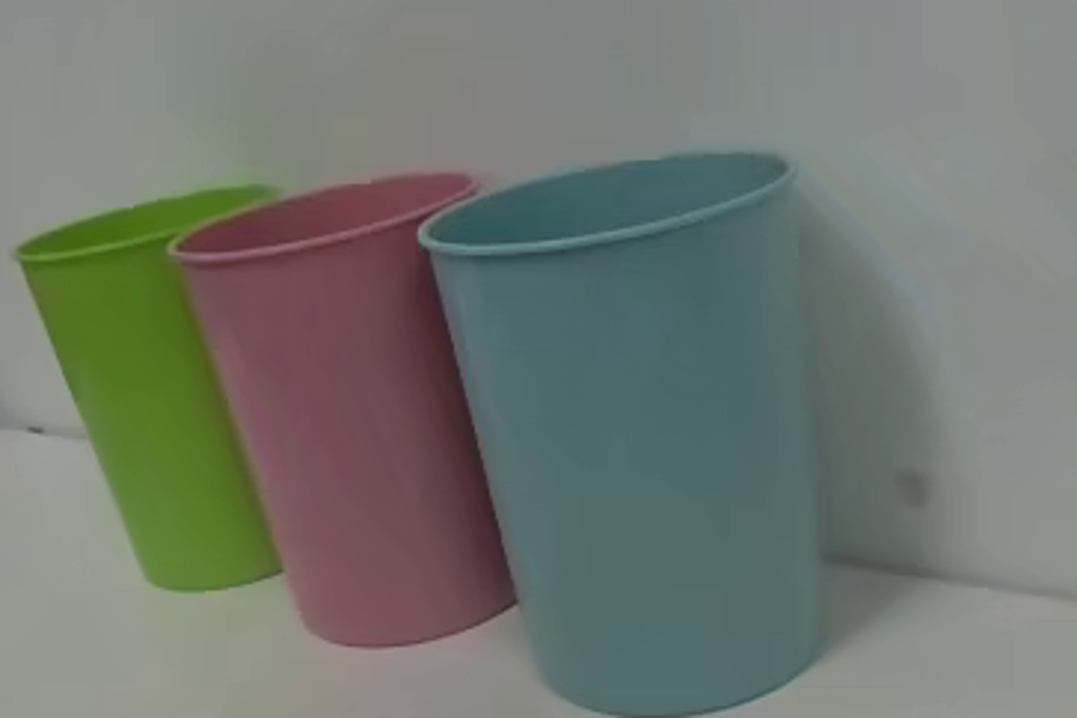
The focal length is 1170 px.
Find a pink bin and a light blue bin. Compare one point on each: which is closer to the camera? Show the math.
Pink bin: at (330, 345), depth: about 55.7 cm
Light blue bin: at (636, 390), depth: about 45.7 cm
Comparison: 45.7 < 55.7
Answer: light blue bin
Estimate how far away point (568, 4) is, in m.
0.578
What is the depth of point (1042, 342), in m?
0.515
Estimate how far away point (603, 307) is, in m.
0.442
